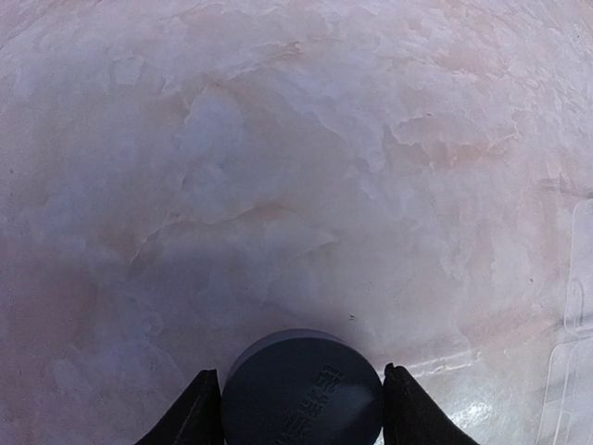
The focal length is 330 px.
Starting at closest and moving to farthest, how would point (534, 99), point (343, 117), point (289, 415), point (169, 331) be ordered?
1. point (289, 415)
2. point (169, 331)
3. point (343, 117)
4. point (534, 99)

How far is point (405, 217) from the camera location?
0.123m

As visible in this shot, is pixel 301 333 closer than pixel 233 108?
Yes

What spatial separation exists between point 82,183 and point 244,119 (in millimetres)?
71

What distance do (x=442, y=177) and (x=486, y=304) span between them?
57 mm

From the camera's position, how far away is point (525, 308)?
0.121m

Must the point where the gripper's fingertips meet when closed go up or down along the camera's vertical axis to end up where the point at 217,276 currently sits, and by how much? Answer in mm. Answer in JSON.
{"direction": "up", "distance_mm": 32}

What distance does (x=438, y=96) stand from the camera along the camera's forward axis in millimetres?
137

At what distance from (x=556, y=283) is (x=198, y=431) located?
16.6 centimetres

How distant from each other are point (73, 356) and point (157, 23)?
0.152 m

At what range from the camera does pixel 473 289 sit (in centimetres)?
12.0

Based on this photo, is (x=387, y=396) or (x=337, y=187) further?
(x=337, y=187)

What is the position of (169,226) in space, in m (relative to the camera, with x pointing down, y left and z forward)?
(0.001, 0.046, 0.111)

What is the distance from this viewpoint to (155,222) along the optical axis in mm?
111

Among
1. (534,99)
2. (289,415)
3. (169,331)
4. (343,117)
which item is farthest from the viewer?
(534,99)

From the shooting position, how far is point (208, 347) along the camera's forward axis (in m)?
0.104

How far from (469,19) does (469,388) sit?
0.204 meters

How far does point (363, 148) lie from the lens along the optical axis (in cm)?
12.6

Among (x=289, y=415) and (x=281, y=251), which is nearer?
(x=289, y=415)

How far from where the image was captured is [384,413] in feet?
0.280

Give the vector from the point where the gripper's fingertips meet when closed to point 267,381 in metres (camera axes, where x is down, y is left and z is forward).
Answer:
(-0.007, 0.010, -0.011)

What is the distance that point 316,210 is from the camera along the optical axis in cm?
11.9

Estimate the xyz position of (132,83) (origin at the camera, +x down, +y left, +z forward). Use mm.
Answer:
(-60, 72, 121)

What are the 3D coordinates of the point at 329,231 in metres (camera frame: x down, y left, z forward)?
(0.003, -0.011, 0.118)

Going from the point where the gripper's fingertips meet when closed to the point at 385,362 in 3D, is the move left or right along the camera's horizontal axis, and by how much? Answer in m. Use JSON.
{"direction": "right", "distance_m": 0.031}

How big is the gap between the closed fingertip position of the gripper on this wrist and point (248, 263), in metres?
0.045

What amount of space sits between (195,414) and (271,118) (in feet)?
0.347
